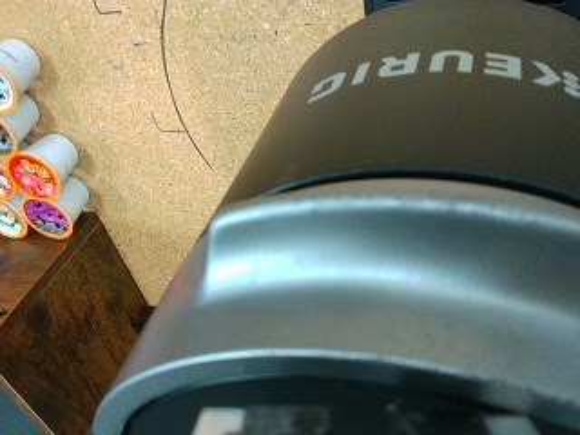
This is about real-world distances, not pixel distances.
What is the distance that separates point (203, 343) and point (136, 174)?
453 mm

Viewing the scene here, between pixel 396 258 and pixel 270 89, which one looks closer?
pixel 396 258

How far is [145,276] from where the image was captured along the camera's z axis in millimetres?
602

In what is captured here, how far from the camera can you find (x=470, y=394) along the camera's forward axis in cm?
6.1

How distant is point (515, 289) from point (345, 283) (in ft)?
0.064

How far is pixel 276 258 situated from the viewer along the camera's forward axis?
2.89 inches

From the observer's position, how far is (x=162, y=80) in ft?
1.403

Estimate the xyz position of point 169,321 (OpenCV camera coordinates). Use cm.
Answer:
(-2.0, 1.6, 8.4)

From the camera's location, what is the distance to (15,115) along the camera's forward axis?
450 millimetres

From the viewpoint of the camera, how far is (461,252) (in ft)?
0.214

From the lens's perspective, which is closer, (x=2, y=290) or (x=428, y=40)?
(x=428, y=40)

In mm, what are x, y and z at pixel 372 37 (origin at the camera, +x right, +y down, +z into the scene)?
(18, -44, 136)

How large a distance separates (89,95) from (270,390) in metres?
0.438

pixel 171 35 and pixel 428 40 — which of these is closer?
pixel 428 40

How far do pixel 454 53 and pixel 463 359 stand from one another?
7.8cm

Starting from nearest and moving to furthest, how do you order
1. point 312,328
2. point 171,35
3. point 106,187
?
point 312,328, point 171,35, point 106,187

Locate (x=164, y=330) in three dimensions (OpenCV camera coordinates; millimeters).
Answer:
(-20, 17, 84)

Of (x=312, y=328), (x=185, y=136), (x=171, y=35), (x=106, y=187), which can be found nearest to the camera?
(x=312, y=328)

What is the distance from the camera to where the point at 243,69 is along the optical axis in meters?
0.402

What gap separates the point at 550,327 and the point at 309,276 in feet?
0.093

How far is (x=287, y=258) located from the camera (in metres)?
0.073

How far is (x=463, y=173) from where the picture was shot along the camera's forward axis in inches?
3.42

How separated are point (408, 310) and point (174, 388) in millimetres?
37
